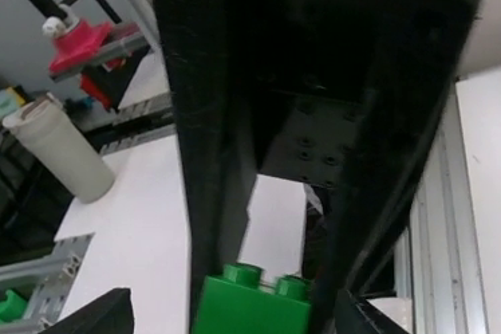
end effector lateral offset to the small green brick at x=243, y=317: Right: 0.3 centimetres.
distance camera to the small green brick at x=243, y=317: 15.6 centimetres.
